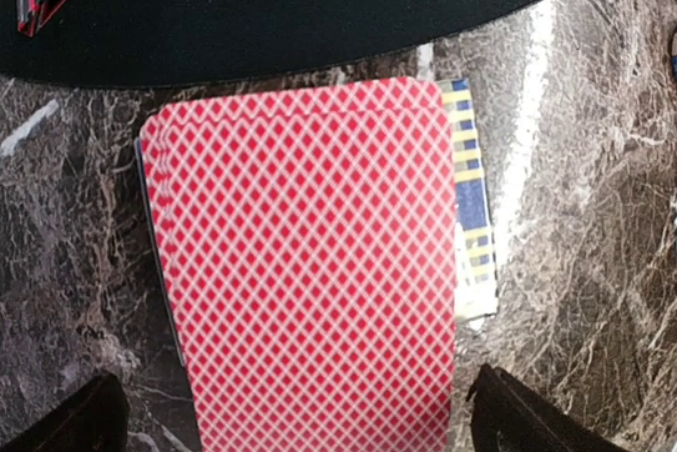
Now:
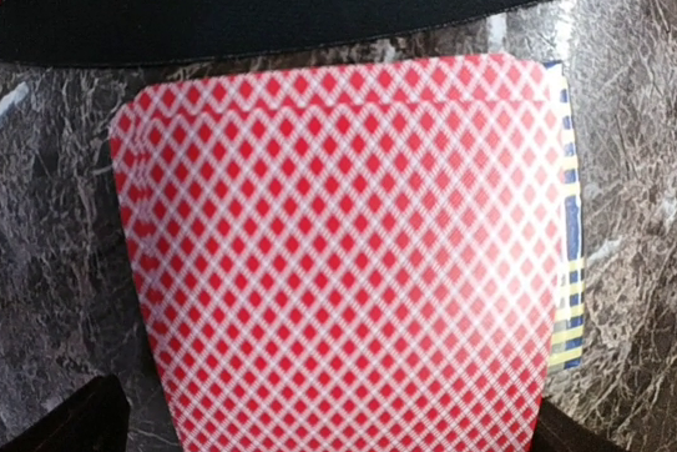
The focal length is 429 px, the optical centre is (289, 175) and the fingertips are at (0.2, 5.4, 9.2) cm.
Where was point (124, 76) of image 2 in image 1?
[138, 96]
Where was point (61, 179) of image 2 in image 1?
[87, 176]
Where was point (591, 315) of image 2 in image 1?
[516, 281]
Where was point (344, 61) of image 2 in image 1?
[305, 84]
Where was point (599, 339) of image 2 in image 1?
[526, 302]
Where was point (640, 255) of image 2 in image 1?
[557, 232]
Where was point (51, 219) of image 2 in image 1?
[77, 209]
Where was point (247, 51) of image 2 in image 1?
[234, 78]
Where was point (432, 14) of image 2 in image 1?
[372, 46]
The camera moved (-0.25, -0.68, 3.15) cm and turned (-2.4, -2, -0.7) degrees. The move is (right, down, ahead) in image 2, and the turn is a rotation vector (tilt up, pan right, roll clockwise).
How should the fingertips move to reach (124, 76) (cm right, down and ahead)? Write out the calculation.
Same point in image 1: (138, 96)
Lens distortion: noticeable, but triangulation still works here
Corrected for the turn = (138, 96) rotated by (2.4, 2, 0.7) degrees = (154, 77)
Disparity in x = 154 − 124 = 30 px
Pixels from centre = 154 − 289 = -135 px
Depth = (focal length × move right − pixels from centre × move ahead) ÷ disparity = (429 × (-0.25) − (-135) × 3.15) ÷ 30 = (-107.25 − (-425.25)) ÷ 30 = 318 ÷ 30 = 10.6 cm
Right of the camera ≈ -4.4 cm
Down from the camera ≈ -2.6 cm
Offset = (right, down, depth) − fingertips = (-4.4, -2.6, 10.6) − (0.2, 5.4, 9.2) = (-4.6, -8.0, 1.4) cm
Would closing now pinch that exact spot? no
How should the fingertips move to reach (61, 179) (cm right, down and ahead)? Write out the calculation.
Same point in image 1: (87, 176)
Lens distortion: noticeable, but triangulation still works here
Corrected for the turn = (87, 176) rotated by (2.4, 2, 0.7) degrees = (105, 156)
Disparity in x = 105 − 61 = 44 px
Pixels from centre = 105 − 289 = -184 px
Depth = (focal length × move right − pixels from centre × move ahead) ÷ disparity = (429 × (-0.25) − (-184) × 3.15) ÷ 44 = (-107.25 − (-579.6)) ÷ 44 = 472.35 ÷ 44 = 10.7 cm
Right of the camera ≈ -6.3 cm
Down from the camera ≈ 0.1 cm
Offset = (right, down, depth) − fingertips = (-6.3, 0.1, 10.7) − (0.2, 5.4, 9.2) = (-6.5, -5.3, 1.5) cm
Would closing now pinch that exact spot? no
